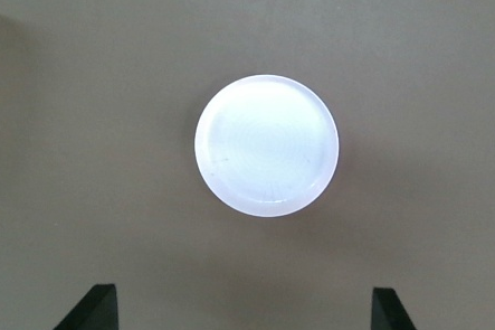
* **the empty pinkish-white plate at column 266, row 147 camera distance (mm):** 565
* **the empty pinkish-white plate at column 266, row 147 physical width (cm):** 18.6
